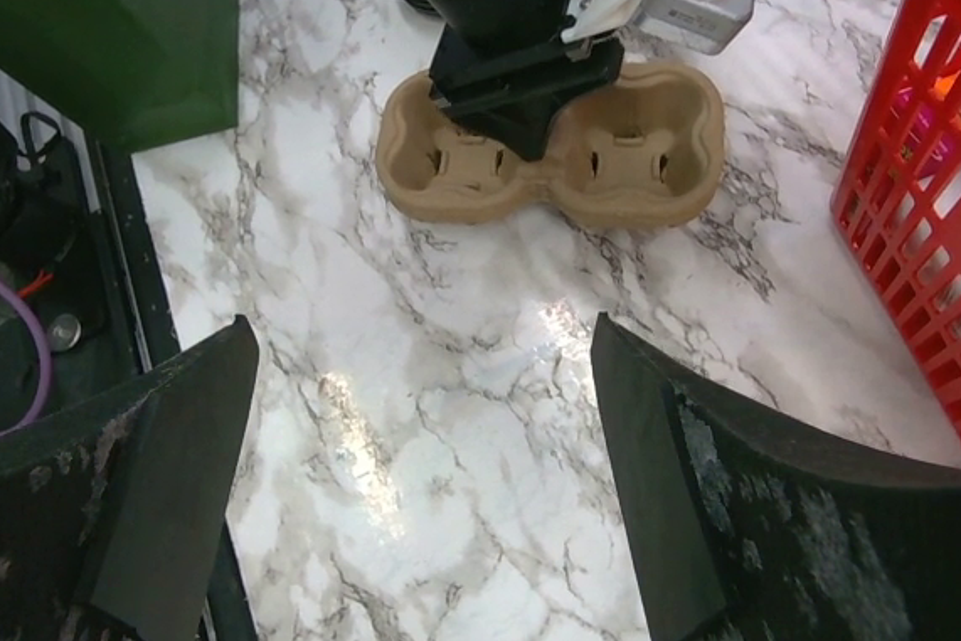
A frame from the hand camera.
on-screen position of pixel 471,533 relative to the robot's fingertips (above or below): below
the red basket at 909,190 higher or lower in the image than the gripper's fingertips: higher
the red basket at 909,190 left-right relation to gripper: right
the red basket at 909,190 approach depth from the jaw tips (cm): 13.9
